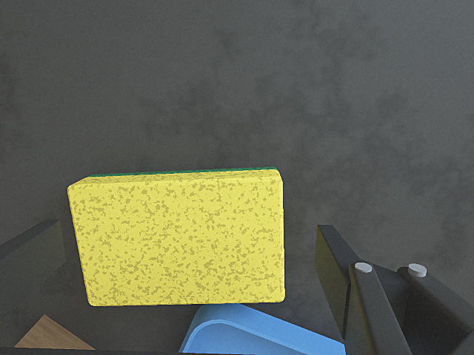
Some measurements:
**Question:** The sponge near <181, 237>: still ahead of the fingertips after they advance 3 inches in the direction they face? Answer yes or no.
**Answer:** no

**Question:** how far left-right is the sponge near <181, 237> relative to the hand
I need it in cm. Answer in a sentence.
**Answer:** With respect to the gripper tips, the lateral displacement of the sponge near <181, 237> is 1 centimeter left.

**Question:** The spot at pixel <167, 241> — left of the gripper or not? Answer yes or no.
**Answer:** yes

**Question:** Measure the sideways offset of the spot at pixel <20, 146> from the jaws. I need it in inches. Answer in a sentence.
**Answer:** With respect to the gripper tips, the lateral displacement of the spot at pixel <20, 146> is 4 inches left.

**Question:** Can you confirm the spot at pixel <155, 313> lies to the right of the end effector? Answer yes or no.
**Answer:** no

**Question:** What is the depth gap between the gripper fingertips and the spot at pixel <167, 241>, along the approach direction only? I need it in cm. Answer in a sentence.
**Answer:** The fingertips would draw even with the spot at pixel <167, 241> after a forward move of 4 centimeters.

